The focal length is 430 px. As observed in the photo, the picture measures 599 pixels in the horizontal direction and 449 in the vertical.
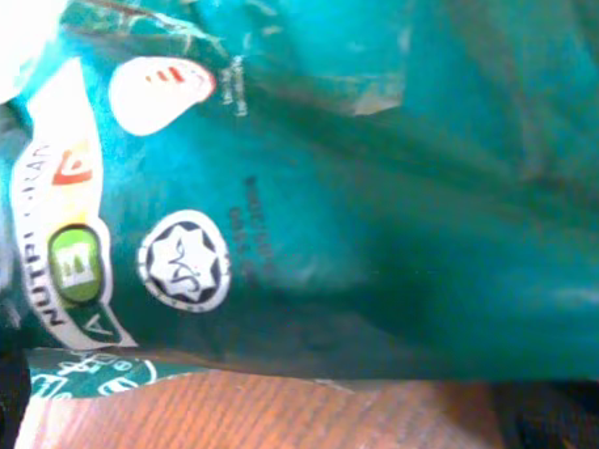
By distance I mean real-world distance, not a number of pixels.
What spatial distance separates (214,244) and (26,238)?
0.114 ft

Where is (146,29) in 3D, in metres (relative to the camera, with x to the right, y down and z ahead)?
(-0.023, -0.030, 0.062)

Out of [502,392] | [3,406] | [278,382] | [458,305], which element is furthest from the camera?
[278,382]

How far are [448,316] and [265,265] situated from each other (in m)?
0.02

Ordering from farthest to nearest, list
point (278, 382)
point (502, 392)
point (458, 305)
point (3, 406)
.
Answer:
point (278, 382) > point (502, 392) > point (3, 406) > point (458, 305)

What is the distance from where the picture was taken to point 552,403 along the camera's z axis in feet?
0.28

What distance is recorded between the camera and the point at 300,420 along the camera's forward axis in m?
0.13

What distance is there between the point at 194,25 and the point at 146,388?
0.14m

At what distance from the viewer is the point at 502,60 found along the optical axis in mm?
49

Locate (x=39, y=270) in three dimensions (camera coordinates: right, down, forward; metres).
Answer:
(-0.038, 0.007, 0.060)

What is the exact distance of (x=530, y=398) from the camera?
9.0 cm

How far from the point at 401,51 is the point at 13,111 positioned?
6.3 cm

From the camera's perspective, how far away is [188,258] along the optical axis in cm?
4.8

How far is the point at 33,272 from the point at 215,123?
3.7cm

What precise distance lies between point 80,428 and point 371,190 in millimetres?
199

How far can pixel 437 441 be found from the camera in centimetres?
10.6

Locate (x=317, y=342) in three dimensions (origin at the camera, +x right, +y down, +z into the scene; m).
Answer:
(0.002, 0.013, 0.048)

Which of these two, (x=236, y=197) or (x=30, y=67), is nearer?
(x=236, y=197)

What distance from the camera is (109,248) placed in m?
0.05

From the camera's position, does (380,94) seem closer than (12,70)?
Yes

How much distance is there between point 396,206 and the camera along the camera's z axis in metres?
0.04

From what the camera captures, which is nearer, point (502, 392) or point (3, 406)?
point (3, 406)

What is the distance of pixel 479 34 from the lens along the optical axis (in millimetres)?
50
